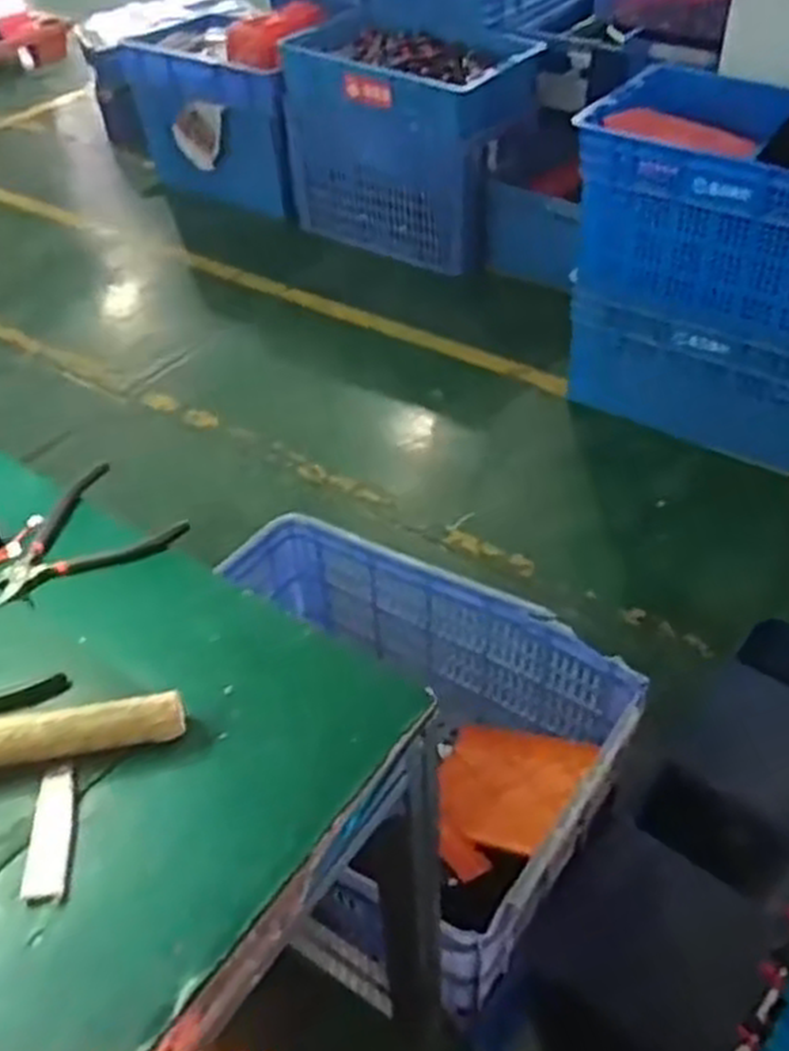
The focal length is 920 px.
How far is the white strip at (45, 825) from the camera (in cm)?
54.9
